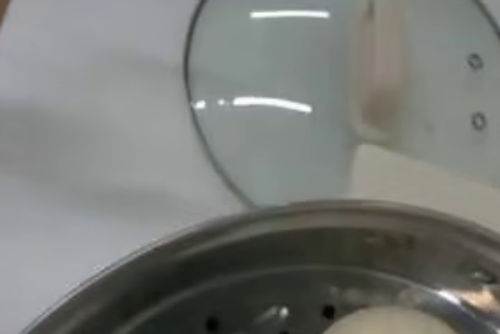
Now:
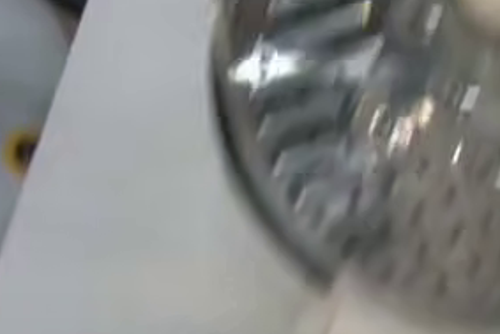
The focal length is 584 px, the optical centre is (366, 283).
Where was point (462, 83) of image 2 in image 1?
out of view
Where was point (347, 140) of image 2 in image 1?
out of view
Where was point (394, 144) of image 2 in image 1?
out of view
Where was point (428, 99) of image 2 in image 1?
out of view
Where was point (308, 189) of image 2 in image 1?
out of view
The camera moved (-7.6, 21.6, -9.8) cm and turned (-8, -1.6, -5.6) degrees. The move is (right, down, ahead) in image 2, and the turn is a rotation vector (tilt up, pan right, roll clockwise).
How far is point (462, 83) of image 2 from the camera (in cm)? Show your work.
Match in image 1: out of view, so can't triangulate
Depth ≈ 37.0 cm
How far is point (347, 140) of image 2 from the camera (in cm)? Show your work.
Match in image 1: out of view, so can't triangulate
Depth ≈ 34.8 cm
